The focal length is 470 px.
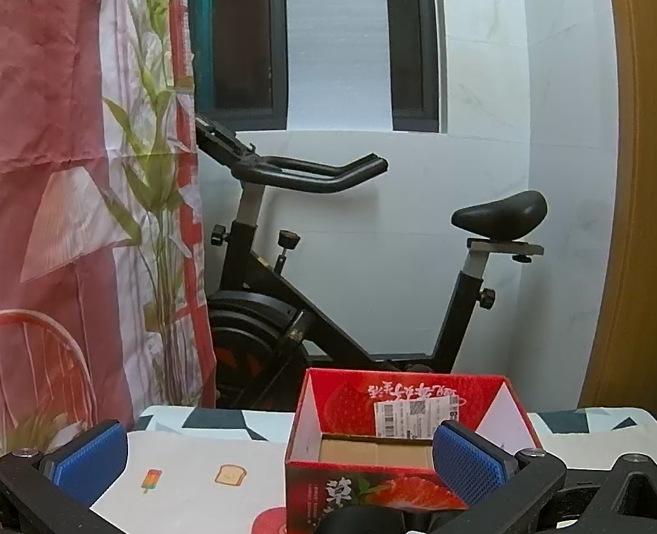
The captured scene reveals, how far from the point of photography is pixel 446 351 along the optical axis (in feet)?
3.971

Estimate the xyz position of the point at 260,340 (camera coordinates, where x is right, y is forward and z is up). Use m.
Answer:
(-0.176, 1.208, -0.191)

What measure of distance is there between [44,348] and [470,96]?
1.291 m

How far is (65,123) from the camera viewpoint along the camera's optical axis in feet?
1.668

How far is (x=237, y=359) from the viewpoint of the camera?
4.028 feet

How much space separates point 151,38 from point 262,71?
2.609 feet

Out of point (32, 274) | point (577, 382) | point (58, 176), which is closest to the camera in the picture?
point (32, 274)

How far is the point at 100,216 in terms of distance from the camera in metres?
0.619

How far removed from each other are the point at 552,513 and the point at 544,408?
1.256 m

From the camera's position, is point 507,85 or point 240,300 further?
point 507,85

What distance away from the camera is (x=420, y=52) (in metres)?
1.437

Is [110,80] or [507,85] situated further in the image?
[507,85]

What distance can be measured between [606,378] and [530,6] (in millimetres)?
1072

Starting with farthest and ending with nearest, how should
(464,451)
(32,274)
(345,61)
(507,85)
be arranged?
(345,61)
(507,85)
(32,274)
(464,451)

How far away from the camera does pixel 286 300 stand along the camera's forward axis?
1.212 meters

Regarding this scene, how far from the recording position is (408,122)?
1461 millimetres

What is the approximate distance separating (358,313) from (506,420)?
0.894 meters

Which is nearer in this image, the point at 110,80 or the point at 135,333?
the point at 110,80

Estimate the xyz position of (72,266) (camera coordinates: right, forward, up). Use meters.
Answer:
(-0.327, 0.546, 0.006)

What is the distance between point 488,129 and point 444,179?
21.4 cm

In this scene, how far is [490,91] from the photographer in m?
1.313

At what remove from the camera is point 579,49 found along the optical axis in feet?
3.088

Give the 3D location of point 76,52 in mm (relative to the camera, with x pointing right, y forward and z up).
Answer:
(-321, 515, 294)
